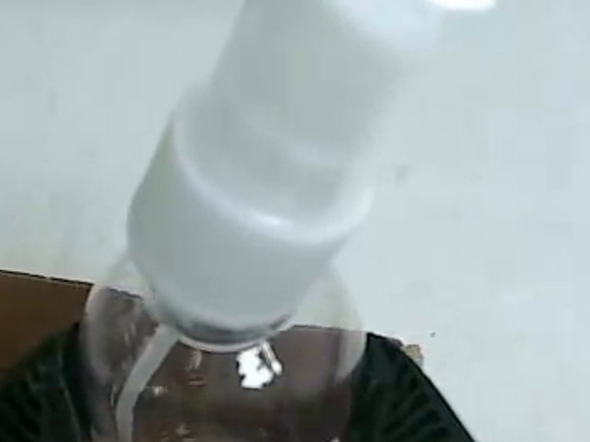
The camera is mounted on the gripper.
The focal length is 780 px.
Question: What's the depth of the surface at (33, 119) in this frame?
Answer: 0.26 metres

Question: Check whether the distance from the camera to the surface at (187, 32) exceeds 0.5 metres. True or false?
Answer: false

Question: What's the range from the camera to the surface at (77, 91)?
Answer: 0.26 metres

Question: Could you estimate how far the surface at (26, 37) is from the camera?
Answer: 0.28 metres

